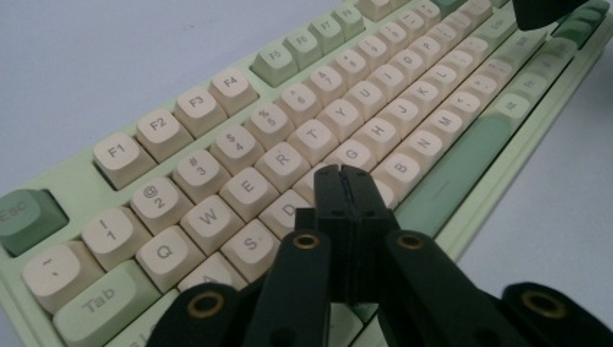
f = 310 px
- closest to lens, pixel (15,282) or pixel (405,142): Pixel (15,282)
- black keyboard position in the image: No black keyboard in view
